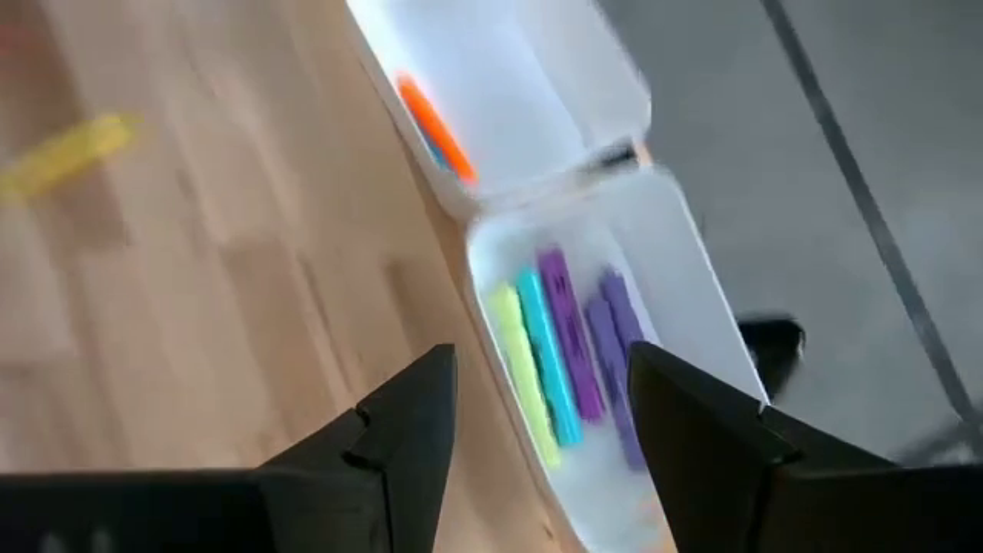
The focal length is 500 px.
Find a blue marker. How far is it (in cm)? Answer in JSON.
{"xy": [558, 390], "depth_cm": 32.6}
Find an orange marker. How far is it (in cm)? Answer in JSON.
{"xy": [441, 139], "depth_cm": 34.6}
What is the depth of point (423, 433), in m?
0.077
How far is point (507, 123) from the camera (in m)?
0.369
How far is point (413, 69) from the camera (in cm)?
36.0
